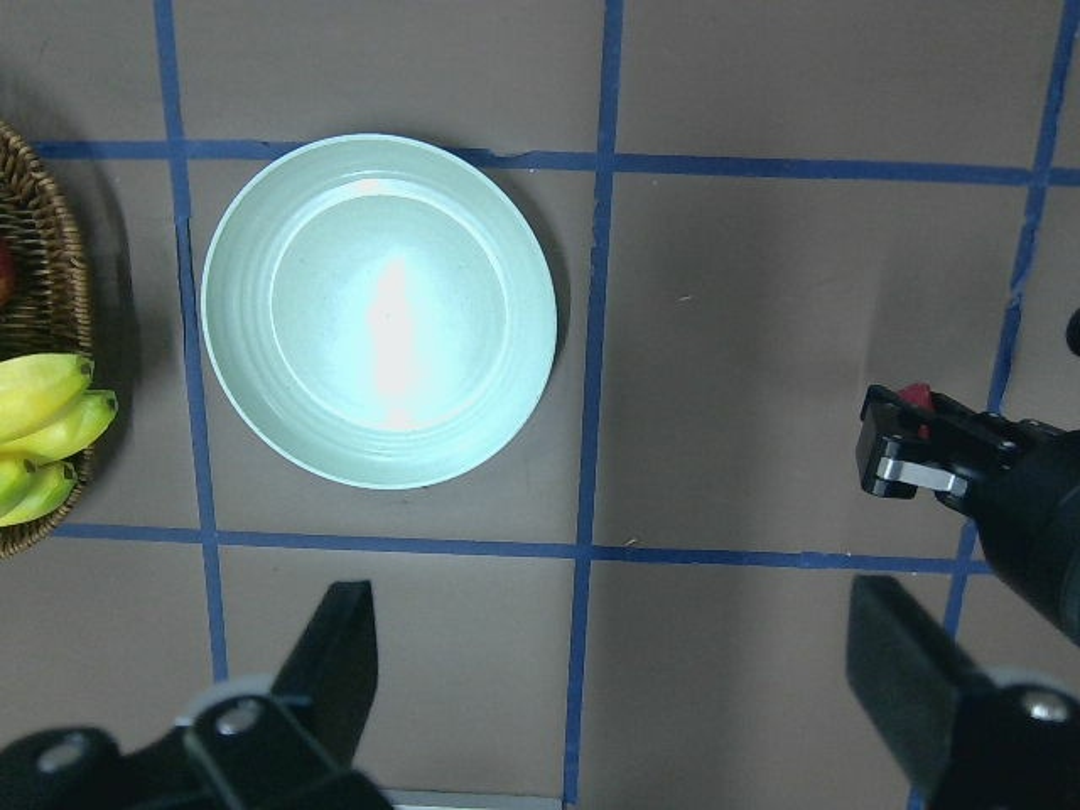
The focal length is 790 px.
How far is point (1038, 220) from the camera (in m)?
0.437
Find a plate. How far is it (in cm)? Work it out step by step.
Position in the image: (380, 299)
Endpoints: (201, 312), (554, 312)
Size in the image = 554 - 201 = 353 px
True size ~ 19.4 cm
Depth = focal length * true size / size in the image = 790 * 19.4 / 353 = 43.4 cm
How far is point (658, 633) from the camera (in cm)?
51.4
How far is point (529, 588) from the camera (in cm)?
50.6
